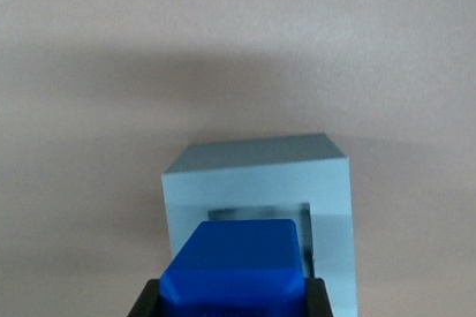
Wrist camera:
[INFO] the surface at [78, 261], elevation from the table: 0.000 meters
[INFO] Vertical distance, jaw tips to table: 0.140 meters
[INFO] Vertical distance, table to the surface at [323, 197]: 0.078 meters
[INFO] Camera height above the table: 0.286 meters
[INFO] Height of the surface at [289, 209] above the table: 0.076 meters
